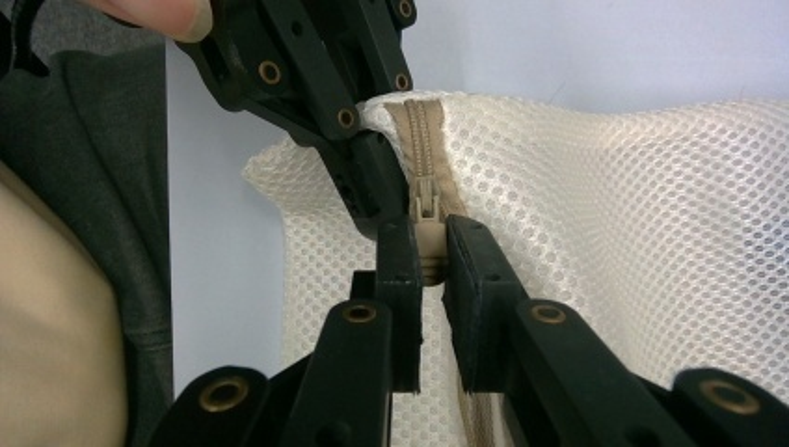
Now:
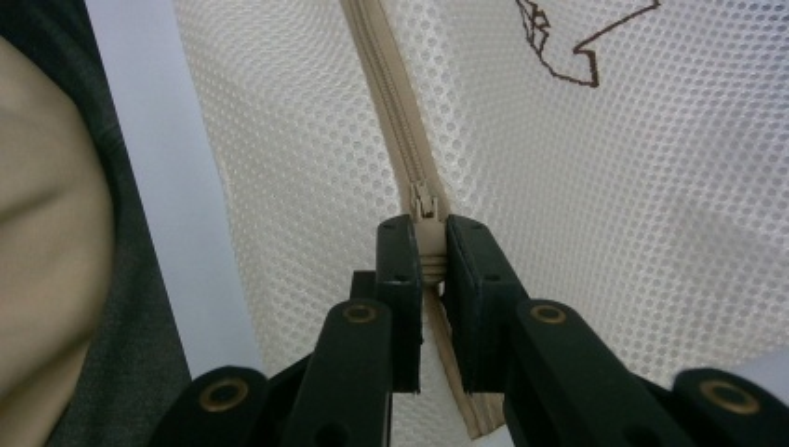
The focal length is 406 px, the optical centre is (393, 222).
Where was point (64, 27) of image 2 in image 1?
[128, 202]
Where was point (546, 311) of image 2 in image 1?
on the gripper
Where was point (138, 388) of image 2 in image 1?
out of view
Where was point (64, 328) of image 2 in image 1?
out of view
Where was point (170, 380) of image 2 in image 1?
out of view
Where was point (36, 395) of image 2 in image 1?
out of view
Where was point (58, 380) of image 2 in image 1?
out of view
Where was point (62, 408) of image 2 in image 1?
out of view
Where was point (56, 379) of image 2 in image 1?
out of view
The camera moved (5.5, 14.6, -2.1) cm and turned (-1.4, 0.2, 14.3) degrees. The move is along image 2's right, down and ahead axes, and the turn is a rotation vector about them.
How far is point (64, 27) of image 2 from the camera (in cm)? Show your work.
In image 1: (128, 202)
Lens distortion: small
Corrected for the turn = (128, 202) rotated by (1.4, -0.2, -14.3) degrees = (128, 259)
Parallax in y = 259 - 27 = 232 px
Pixels from centre = 259 - 222 = 37 px
Depth = (focal length * move down - pixels from centre * move ahead) / parallax = (406 * 14.6 - 37 * (-2.1)) / 232 = (5927.6 - (-77.7)) / 232 = 6005.3 / 232 = 25.9 cm
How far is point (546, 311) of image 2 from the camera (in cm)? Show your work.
In image 1: it moves with the camera, so can't triangulate
Estimated depth: about 6.8 cm
